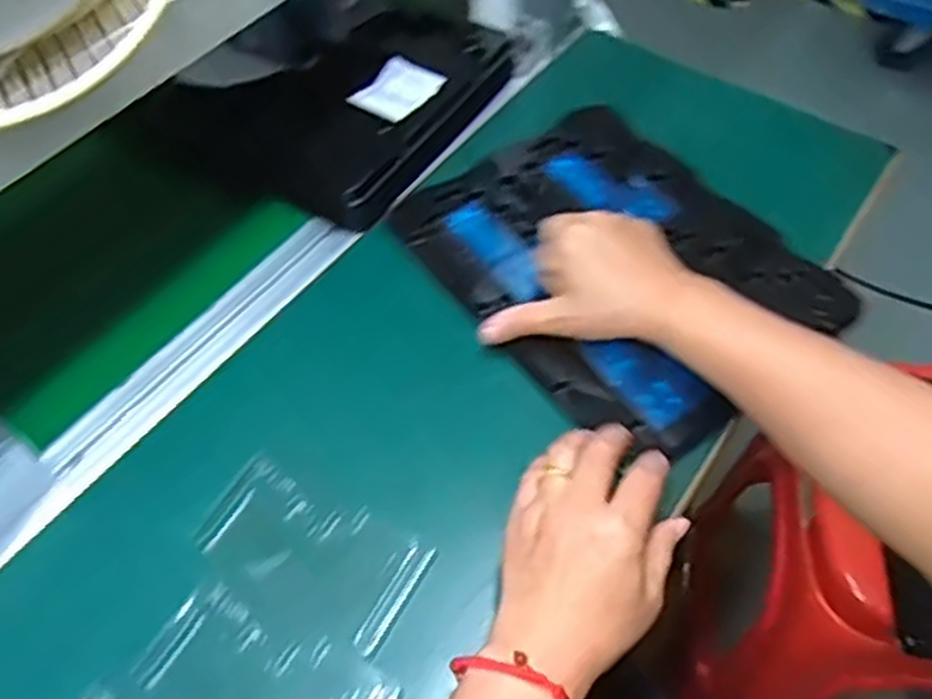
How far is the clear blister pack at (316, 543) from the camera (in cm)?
48.2
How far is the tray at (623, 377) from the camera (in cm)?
60.1
